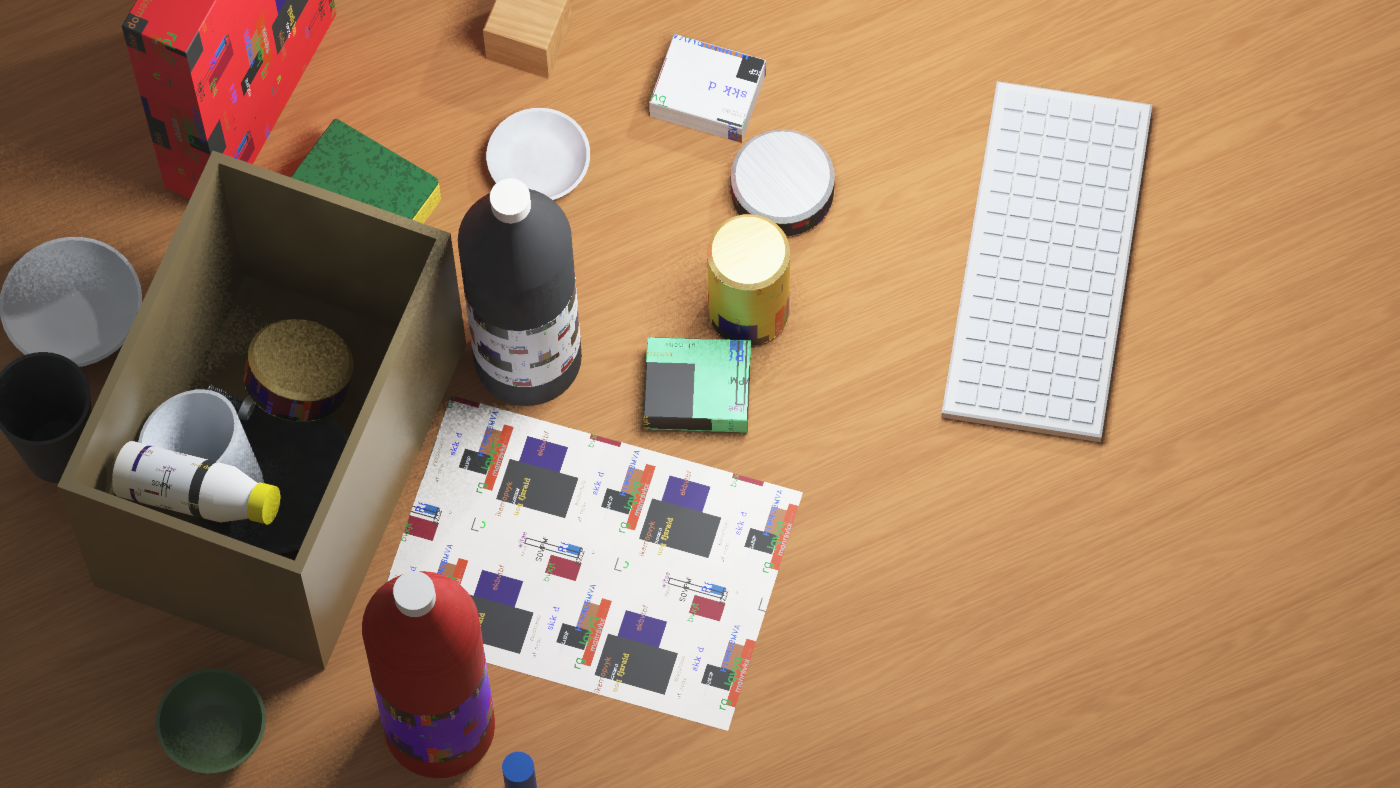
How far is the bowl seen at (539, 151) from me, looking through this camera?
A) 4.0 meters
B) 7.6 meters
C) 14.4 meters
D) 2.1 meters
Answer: A
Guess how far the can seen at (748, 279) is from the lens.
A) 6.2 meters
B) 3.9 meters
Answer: B
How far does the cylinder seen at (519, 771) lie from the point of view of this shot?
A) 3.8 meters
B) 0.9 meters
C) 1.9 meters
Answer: A
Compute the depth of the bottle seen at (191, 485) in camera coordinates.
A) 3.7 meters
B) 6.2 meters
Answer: A
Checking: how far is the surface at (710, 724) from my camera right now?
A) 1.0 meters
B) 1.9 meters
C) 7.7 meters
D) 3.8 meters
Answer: D
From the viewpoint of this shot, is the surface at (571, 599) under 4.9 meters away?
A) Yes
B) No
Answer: A
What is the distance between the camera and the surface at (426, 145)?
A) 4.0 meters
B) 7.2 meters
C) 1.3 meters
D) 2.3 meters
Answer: A
